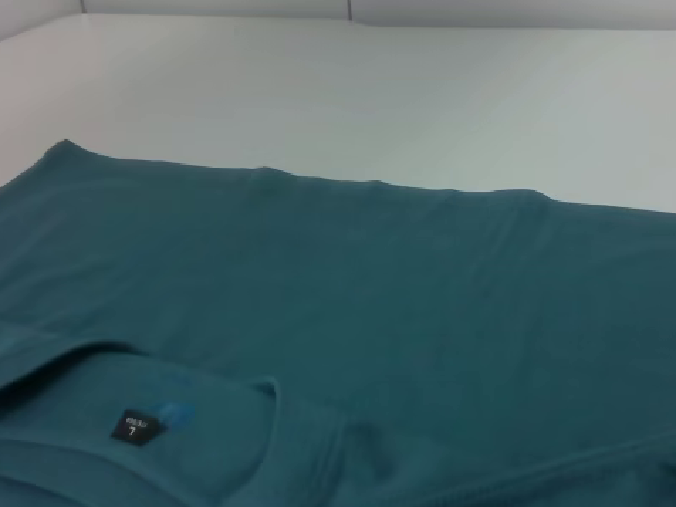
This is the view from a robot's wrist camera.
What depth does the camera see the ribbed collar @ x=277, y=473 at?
About 30cm from the camera.

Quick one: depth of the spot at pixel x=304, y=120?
It's about 71cm away.

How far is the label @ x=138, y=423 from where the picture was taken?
Somewhere near 35cm.

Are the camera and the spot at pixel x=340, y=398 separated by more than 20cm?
yes

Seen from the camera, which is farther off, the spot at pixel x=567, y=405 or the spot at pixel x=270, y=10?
That would be the spot at pixel x=270, y=10.

